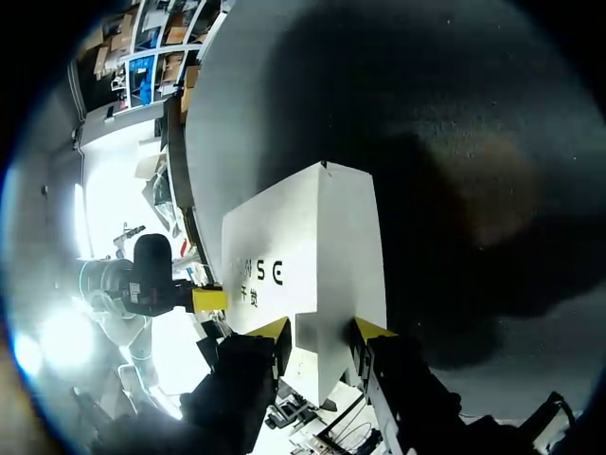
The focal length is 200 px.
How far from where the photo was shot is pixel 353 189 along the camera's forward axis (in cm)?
11.3

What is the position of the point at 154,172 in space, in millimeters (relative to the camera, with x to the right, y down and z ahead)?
(-2481, -1080, 2145)

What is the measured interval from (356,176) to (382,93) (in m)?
0.058

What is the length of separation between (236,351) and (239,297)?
0.400ft

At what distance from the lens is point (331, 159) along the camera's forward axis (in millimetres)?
138

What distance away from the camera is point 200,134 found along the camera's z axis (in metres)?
0.401

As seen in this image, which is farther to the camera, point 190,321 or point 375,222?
point 190,321

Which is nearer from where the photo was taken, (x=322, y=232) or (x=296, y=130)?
(x=322, y=232)

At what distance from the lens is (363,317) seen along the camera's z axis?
111mm

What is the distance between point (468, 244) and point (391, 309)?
0.077 m

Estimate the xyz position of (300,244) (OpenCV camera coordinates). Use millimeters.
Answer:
(-9, 1, 108)

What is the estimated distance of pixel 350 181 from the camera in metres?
0.111

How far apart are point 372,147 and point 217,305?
25.1 centimetres

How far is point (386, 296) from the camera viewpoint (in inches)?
5.44

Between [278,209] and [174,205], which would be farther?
[174,205]

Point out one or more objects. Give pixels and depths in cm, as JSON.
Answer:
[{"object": "box", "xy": [303, 257], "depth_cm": 10.7}]

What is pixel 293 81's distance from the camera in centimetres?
13.5

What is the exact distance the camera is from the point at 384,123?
9.9 cm
